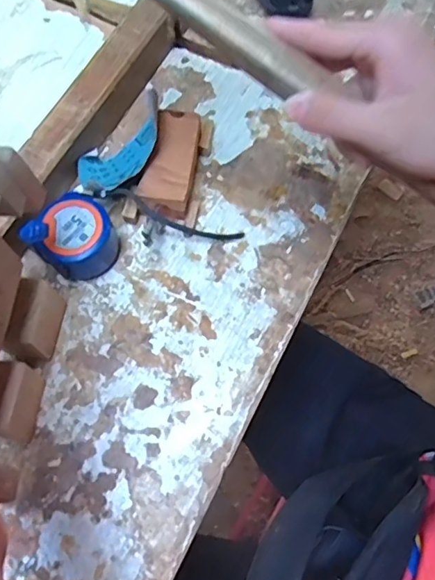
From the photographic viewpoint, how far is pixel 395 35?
29.7 cm

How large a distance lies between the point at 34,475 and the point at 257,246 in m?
0.256

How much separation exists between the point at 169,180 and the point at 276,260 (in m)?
0.113

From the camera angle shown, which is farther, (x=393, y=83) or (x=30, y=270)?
(x=30, y=270)

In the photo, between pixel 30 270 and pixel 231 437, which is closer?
pixel 231 437

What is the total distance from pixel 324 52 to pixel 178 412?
27.1 cm

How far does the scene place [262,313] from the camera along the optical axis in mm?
448

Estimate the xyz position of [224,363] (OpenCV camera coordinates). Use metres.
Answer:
(0.006, 0.059, 0.432)

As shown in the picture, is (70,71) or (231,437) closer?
(231,437)

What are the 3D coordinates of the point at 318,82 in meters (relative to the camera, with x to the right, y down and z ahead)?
(0.061, -0.124, 0.325)

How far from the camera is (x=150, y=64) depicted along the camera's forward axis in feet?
2.322

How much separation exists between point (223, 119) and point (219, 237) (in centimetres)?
13.2

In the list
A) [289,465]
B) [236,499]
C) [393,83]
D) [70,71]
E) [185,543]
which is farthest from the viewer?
[236,499]

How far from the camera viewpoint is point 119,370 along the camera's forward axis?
428 millimetres

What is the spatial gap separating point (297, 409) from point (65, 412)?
33.8 cm

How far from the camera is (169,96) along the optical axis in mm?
541

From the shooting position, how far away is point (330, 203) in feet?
1.611

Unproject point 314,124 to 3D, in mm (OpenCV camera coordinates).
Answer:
(57, -97, 319)

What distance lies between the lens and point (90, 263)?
456mm

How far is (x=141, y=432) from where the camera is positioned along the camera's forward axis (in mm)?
410

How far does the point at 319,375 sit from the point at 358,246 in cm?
70.7

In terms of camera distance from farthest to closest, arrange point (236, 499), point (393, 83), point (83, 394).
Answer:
point (236, 499)
point (83, 394)
point (393, 83)

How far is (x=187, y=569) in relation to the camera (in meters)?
0.598
